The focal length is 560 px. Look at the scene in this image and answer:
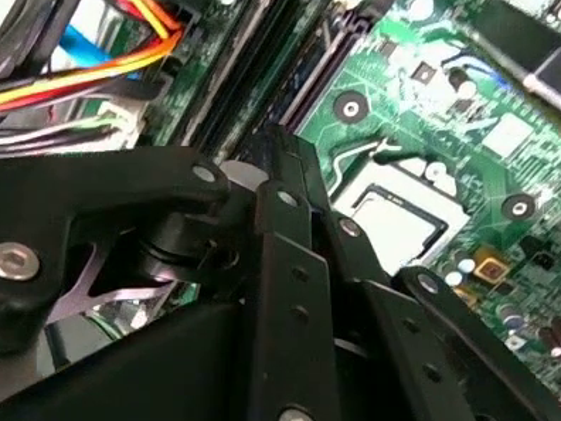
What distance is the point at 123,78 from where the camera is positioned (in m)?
0.15

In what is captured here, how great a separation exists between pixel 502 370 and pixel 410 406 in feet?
0.12

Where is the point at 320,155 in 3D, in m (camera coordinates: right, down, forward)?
(0.014, -0.020, 0.204)

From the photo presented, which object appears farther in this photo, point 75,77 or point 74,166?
point 75,77

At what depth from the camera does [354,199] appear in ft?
0.68

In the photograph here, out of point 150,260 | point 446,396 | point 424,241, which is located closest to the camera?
point 446,396

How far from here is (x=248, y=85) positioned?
0.605ft

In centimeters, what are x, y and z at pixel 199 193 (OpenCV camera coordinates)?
(-1.6, -0.3, 11.1)

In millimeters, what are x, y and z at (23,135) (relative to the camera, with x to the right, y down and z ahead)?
(-71, -21, 150)

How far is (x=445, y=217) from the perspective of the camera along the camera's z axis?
0.693ft

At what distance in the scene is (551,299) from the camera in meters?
0.24

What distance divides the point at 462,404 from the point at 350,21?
0.12 meters

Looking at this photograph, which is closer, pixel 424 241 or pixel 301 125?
pixel 301 125

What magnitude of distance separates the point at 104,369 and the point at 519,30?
4.47 inches

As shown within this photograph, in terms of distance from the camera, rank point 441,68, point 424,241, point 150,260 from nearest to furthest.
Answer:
point 150,260 → point 441,68 → point 424,241

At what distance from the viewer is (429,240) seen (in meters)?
0.22

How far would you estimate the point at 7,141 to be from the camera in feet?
0.49

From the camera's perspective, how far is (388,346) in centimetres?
9.2

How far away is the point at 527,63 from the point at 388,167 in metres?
0.08

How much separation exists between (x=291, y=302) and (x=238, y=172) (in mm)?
59

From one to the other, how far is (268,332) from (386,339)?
24 millimetres

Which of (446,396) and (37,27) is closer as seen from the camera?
(446,396)

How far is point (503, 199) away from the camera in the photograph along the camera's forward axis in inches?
8.35
